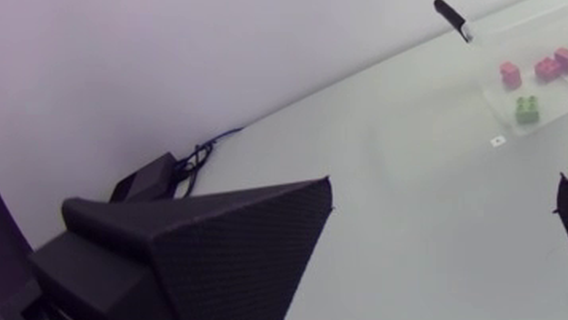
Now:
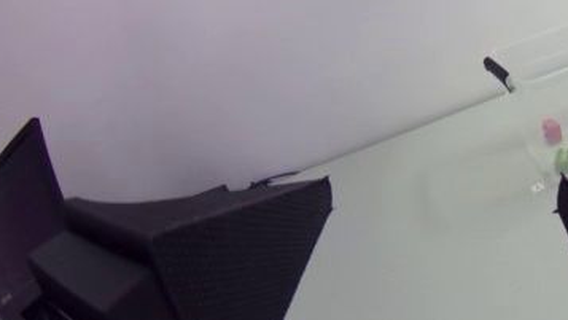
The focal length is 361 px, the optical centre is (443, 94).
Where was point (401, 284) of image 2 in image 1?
[361, 258]
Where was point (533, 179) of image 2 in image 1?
[493, 131]
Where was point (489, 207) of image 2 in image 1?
[447, 165]
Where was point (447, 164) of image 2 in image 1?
[398, 113]
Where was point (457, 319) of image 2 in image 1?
[425, 297]
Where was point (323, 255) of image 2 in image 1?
hidden
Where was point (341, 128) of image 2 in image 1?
[281, 77]
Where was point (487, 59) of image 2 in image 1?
[438, 1]
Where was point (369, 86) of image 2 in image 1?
[308, 30]
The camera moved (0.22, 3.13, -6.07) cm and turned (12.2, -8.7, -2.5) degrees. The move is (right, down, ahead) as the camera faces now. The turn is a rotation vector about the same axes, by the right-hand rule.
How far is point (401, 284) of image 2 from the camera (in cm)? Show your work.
Same point in image 1: (361, 258)
Lens distortion: too large to triangulate
Estimated depth ≈ 42.0 cm
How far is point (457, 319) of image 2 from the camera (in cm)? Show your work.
Same point in image 1: (425, 297)
Lens distortion: too large to triangulate
Estimated depth ≈ 34.4 cm
